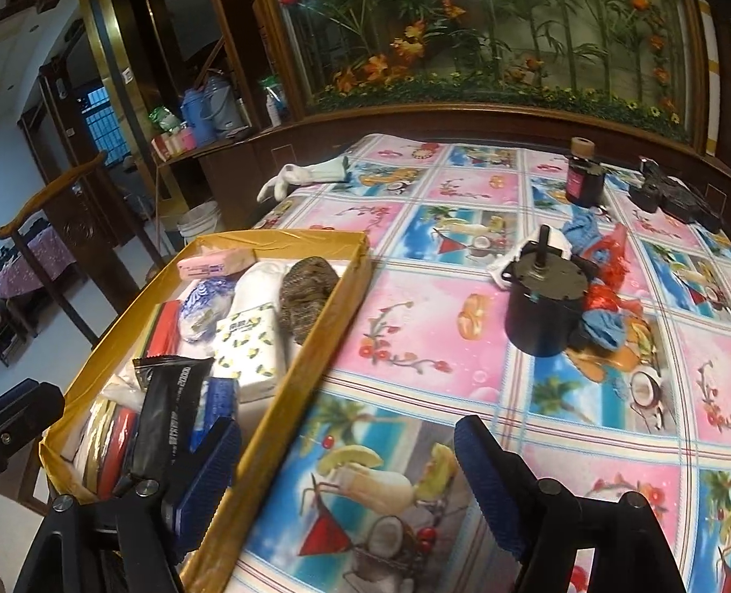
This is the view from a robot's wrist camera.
Input: Give me the direct distance from the black cylinder seen at [547, 308] to the spot at pixel [209, 178]. I need it in centimeters. Roughly is fine. Leave out the unit.
Output: 186
Input: Give me the direct distance from the black pack seen at [165, 415] to the spot at pixel [153, 166]. I need it in centimeters. Roughly is fine. Leave out the unit.
Output: 227
Input: Give me the direct distance from the shallow gold-rimmed tray seen at [337, 298] to the lemon-print tissue pack seen at [251, 351]. I need it in centimeters. Roughly is fine. Leave out the unit.
Output: 7
Input: Give me the direct distance from the small bottle seen at [584, 177] to the patterned tablecloth seen at [450, 340]. I need it in centimeters. Roughly is fine. Leave out the unit.
Output: 32
Input: Give me the direct distance from the white glove seen at [304, 177] to the spot at pixel [457, 123]. I need it in centimeters. Roughly is fine. Leave out the unit.
Output: 93
Input: Give me the direct distance from the spot at pixel [336, 100] to the spot at pixel [490, 482]. I need it in centimeters. Roughly is fine. Leave out the unit.
Output: 156
Input: Taking depth into account, what's the distance between the spot at pixel [308, 80] and the spot at pixel [196, 169]? I need it in centimeters. Roughly is fine. Leave out the unit.
Output: 102
Input: Would the black pack seen at [165, 415] be more than 10 cm from the camera in this shot? Reply YES or NO.
Output: YES
